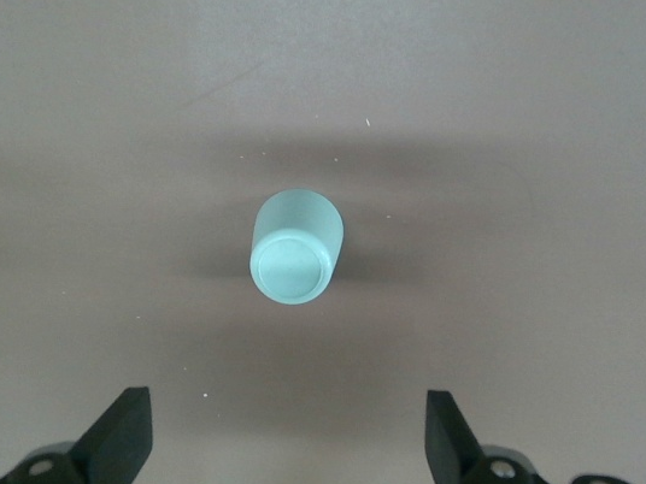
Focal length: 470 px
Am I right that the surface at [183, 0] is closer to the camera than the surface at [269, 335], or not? Yes
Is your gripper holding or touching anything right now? No, my gripper's fingers are open and not holding or touching anything.
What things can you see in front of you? I can see a light mint cup, a plain greyish surface and the two dark fingers of my gripper.
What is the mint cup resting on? The mint cup is on a plain greyish surface.
